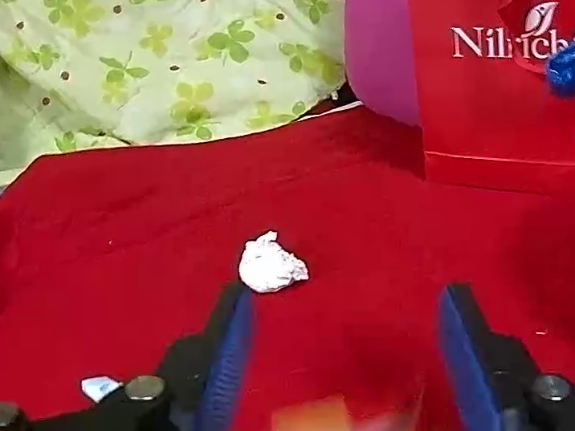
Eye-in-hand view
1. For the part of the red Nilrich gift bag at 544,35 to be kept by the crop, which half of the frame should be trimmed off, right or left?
left
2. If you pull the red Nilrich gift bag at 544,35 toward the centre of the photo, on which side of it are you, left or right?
left
